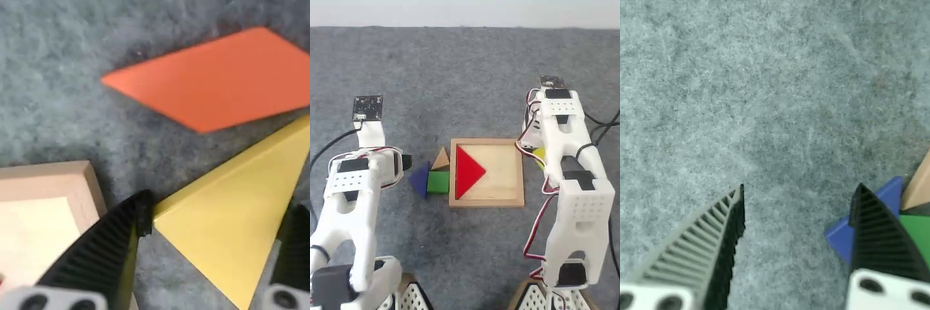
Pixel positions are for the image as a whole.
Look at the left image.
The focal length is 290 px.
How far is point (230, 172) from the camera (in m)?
0.101
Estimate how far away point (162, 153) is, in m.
0.107
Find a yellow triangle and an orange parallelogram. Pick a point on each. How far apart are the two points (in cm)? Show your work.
Yellow triangle: at (231, 239), depth: about 11.9 cm
Orange parallelogram: at (231, 77), depth: about 8.4 cm
Difference in the image plane: about 5.7 cm
Depth difference = 11.9 - 8.4 = 3.5 cm
Distance = sqrt(difference in the image plane^2 + depth difference^2) = sqrt(5.7^2 + 3.5^2) = 6.7 cm
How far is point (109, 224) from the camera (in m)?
0.097
